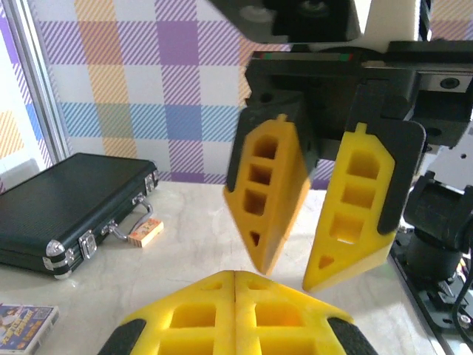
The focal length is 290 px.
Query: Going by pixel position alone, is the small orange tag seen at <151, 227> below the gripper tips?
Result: No
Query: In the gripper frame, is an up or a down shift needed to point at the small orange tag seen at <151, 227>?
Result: Down
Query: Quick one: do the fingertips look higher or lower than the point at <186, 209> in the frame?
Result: Lower
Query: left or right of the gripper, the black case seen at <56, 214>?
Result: Left
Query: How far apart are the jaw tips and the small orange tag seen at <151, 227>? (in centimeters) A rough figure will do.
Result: 43 cm
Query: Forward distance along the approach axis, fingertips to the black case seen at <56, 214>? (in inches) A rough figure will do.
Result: 12 in
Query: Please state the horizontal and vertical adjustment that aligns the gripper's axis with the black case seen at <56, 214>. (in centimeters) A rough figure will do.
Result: Left: 27 cm; down: 17 cm
